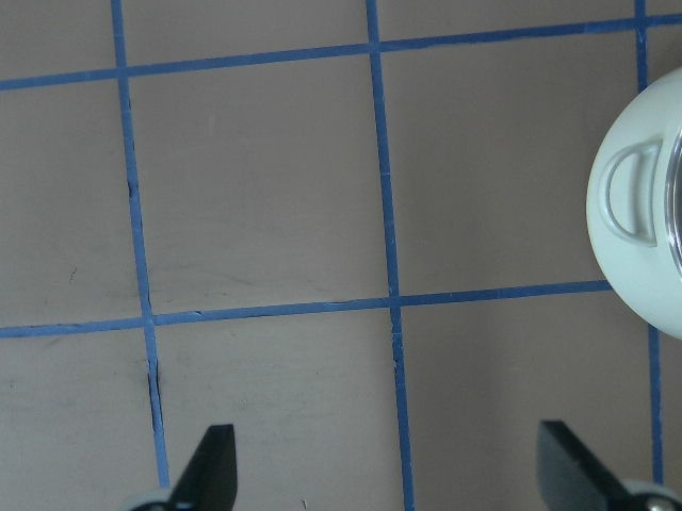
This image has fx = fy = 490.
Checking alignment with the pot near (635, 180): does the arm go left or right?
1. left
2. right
2
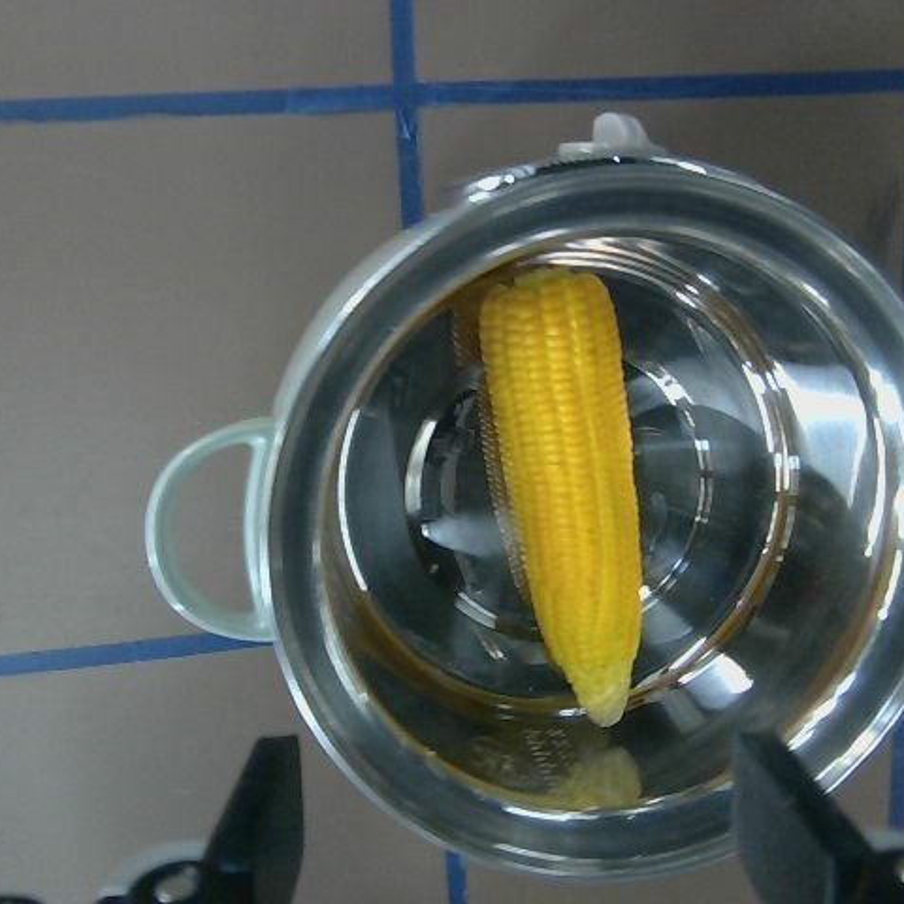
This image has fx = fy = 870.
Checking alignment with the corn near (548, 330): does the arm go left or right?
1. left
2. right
2
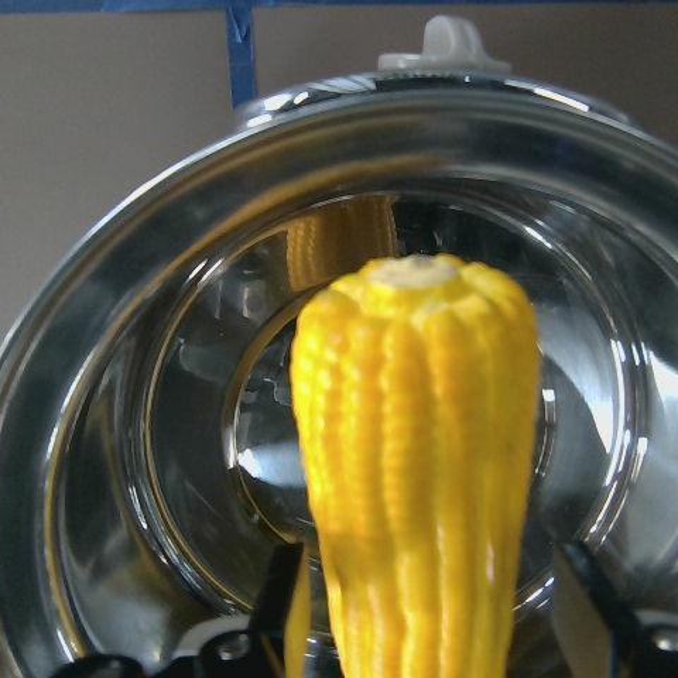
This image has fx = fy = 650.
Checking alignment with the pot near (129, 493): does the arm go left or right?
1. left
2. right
1
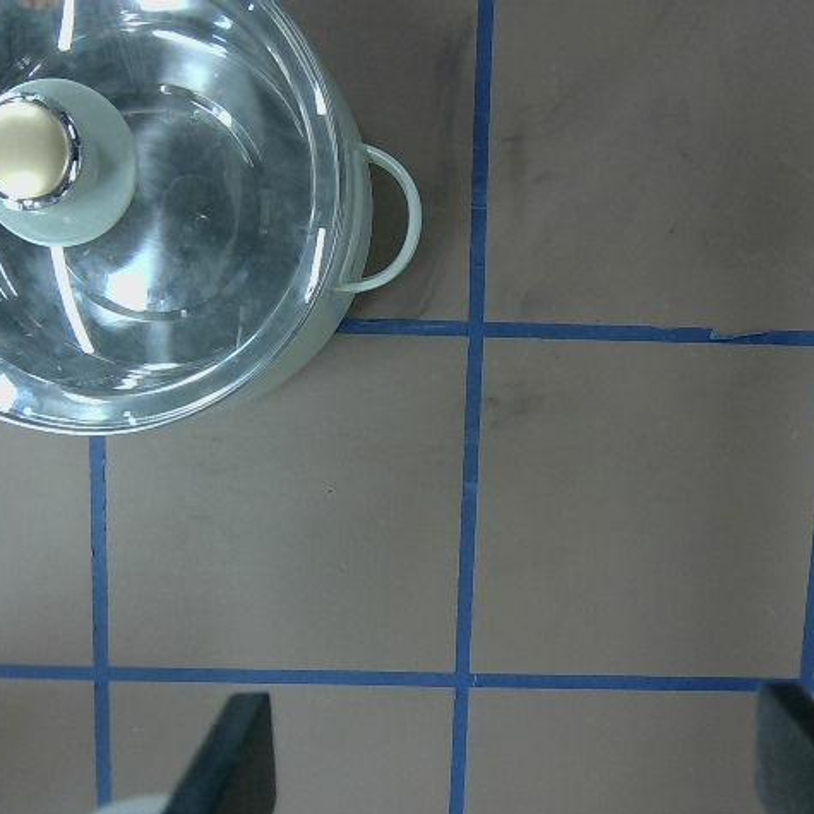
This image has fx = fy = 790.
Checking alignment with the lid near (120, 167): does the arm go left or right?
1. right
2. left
2
